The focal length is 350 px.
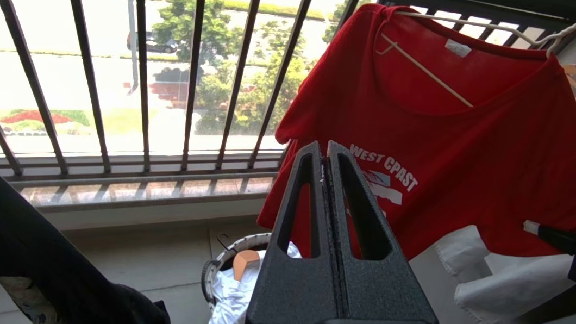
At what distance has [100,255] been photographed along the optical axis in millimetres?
1309

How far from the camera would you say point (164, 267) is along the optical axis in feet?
4.41

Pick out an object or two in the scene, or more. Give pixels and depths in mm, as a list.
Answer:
- laundry basket (218, 262): 1134 mm

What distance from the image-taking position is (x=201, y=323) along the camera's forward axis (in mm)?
1265

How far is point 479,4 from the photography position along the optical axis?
90.7cm

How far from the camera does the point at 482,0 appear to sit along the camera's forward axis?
3.048ft

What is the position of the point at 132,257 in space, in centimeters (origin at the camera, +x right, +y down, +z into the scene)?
(-59.2, 36.1, 133.6)

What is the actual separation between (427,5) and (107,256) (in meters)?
1.33

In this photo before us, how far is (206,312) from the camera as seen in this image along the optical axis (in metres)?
1.29

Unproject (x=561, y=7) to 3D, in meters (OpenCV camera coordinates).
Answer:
(0.765, -0.434, 0.984)

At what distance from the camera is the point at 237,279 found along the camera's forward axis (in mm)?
1122

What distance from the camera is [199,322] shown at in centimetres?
126.7

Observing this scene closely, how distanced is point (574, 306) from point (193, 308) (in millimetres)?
1527
